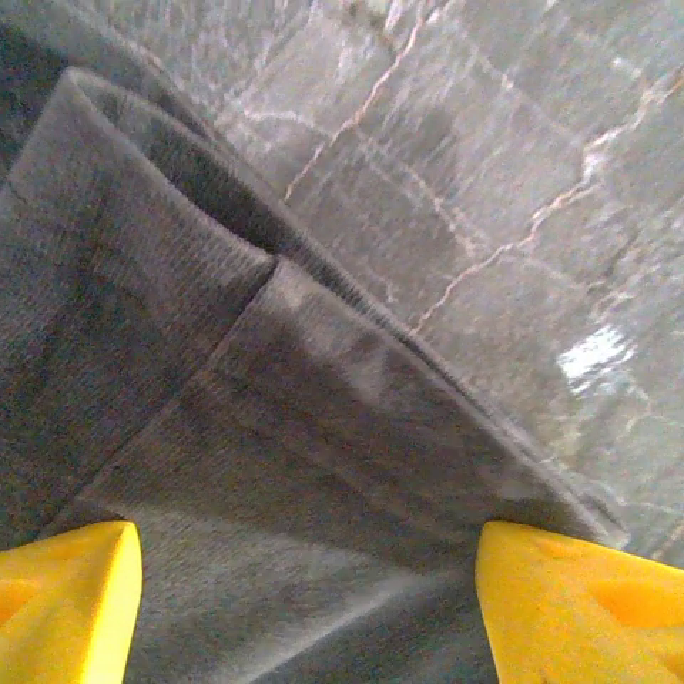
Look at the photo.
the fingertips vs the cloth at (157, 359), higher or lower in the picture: Lower.
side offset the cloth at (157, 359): 1 in left.
